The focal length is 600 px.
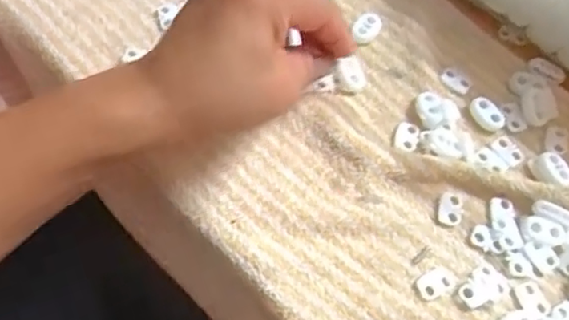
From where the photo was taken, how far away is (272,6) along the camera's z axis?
0.267 m

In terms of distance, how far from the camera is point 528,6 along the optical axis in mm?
350

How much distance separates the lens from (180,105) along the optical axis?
256mm

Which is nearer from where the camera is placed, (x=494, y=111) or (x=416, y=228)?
(x=416, y=228)

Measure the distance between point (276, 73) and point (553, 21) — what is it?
0.576ft

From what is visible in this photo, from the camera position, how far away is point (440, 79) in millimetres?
357

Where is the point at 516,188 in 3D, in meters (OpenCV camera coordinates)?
(0.124, 0.015, 0.320)

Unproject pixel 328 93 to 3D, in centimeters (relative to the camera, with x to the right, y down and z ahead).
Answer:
(2.6, -3.9, 35.1)

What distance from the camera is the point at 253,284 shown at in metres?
0.300

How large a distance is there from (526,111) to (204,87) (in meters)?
0.198

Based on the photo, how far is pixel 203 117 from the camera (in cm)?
26.3

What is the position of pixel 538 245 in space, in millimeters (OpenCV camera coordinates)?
(132, 45, 310)

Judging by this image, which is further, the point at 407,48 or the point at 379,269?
the point at 407,48

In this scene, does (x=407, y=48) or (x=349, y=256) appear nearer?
(x=349, y=256)

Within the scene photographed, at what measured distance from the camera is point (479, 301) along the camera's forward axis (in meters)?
0.297

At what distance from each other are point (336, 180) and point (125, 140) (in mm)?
118

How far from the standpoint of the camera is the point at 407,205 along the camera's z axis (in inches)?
12.71

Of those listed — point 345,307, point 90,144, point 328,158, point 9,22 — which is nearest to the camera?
point 90,144

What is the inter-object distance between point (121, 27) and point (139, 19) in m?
0.013

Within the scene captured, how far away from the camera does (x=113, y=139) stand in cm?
26.0

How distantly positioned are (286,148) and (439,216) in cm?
9.1

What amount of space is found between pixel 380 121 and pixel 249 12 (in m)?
0.119

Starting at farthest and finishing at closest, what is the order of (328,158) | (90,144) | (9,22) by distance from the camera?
(9,22) > (328,158) > (90,144)
